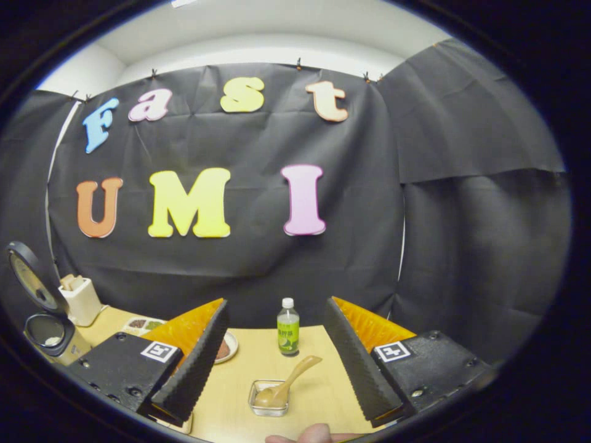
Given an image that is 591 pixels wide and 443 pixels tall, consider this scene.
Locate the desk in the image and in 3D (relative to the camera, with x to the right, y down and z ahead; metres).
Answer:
(312,369), at (0.059, 0.446, 0.382)

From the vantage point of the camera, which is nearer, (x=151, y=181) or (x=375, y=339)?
(x=375, y=339)

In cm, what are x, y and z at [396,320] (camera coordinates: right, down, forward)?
(50.7, 53.6, 74.8)

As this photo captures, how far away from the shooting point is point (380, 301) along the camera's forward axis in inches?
31.55

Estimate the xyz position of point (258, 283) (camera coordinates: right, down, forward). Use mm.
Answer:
(-146, 286, 747)

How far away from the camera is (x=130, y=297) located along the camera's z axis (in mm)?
609

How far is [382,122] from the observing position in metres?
0.821

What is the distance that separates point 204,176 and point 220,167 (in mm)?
78

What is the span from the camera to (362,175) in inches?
32.27

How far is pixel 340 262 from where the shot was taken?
2.616 ft

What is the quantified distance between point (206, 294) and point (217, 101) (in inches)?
38.66

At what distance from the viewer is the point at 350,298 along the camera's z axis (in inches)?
31.16

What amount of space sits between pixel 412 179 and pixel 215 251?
2.961ft

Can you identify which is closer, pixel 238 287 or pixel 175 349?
pixel 175 349

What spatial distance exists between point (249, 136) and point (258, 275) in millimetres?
655

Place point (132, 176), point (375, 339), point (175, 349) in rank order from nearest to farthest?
point (175, 349)
point (375, 339)
point (132, 176)

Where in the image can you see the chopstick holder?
(257, 408)

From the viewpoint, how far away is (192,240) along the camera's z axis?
702mm

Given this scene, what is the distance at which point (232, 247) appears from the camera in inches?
28.86
